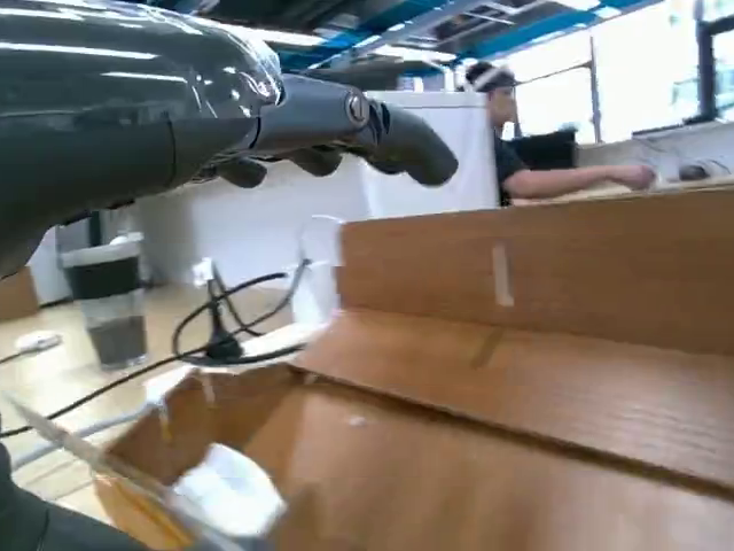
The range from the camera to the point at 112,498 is 18.2 centimeters.
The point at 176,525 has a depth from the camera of 14.8 centimeters.
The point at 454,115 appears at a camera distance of 56.2 centimeters.
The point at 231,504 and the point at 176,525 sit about 5.4 centimeters from each other.
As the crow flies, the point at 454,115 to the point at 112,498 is 50.3 centimeters.
